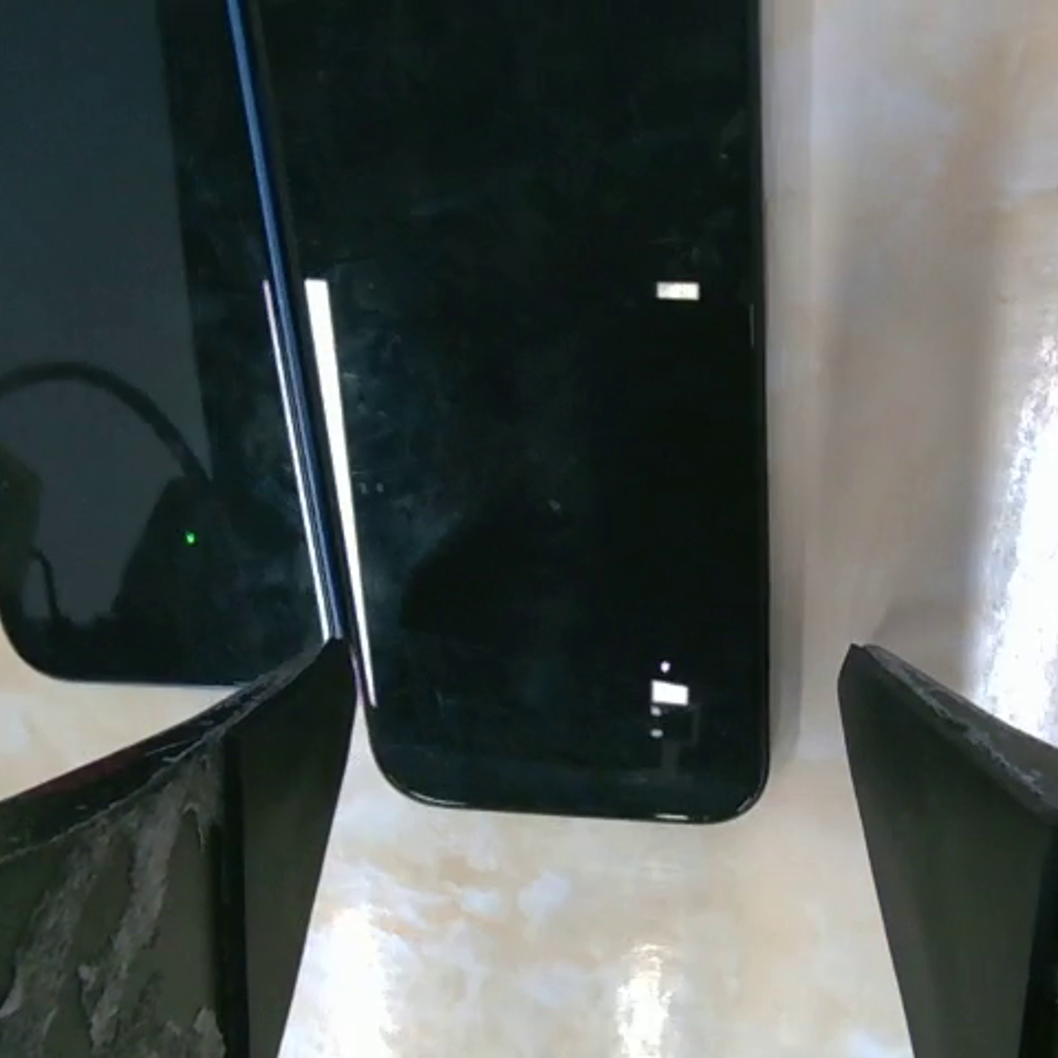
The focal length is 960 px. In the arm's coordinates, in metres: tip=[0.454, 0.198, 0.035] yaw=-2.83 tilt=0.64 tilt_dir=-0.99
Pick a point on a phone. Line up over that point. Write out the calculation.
Phone: pixel (514, 142)
Where the gripper would land: (609, 643)
Error right in the image: about -0.013 m
Error up in the image: about 0.078 m
Image right, in the arm's axes = (cos(yaw), sin(yaw)) = (cos(-2.83), sin(-2.83)) = (-0.952, -0.307)
Image up, in the arm's axes = (-sin(yaw), cos(yaw)) = (0.307, -0.952)
Move = error right * image right + error up * image up = -0.013 * (-0.952, -0.307) + 0.078 * (0.307, -0.952) = (0.036, -0.070) m
Target = tip + move = (0.454, 0.198) + (0.036, -0.070) = (0.490, 0.128) m
Length of the move = sqrt(0.036^2 + (-0.070)^2) = 0.079 m
Lined up to begin with (within 0.02 m)? 0.079 >= 0.02, so no
